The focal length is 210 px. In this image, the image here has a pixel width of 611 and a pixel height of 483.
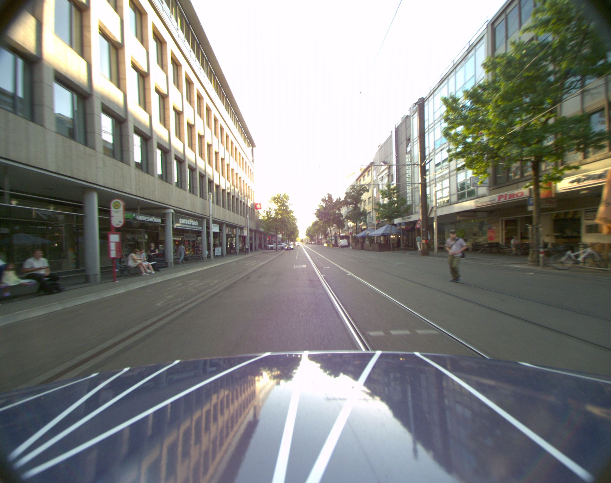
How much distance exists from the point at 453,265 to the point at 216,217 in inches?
767

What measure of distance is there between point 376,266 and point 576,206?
1067 cm

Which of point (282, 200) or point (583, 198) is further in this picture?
point (282, 200)

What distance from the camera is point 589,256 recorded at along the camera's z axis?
806 centimetres

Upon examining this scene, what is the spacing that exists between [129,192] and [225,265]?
7853 millimetres

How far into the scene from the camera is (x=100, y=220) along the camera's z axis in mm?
9172

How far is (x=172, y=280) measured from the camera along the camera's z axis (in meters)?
10.1

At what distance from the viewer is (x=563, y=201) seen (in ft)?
39.2

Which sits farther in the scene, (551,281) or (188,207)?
(188,207)

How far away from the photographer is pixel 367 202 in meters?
46.8

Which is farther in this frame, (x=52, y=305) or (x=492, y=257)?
(x=492, y=257)

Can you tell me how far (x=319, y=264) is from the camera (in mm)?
15279

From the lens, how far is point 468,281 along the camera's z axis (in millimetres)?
7397

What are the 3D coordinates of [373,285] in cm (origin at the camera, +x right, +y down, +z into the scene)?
(247, 152, 792)

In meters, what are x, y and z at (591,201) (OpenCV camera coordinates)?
(14.30, -2.12, 10.78)

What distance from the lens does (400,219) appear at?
26052 millimetres

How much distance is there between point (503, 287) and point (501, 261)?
717 cm

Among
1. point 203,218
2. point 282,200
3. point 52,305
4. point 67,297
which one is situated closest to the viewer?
point 52,305

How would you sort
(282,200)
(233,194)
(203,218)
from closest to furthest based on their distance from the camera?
(203,218)
(233,194)
(282,200)

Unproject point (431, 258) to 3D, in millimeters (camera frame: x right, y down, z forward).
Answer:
(9342, 1064, 16004)

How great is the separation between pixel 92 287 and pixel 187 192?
29.4 ft

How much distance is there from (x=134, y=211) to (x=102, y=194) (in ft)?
16.6

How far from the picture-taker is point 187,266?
1560 cm
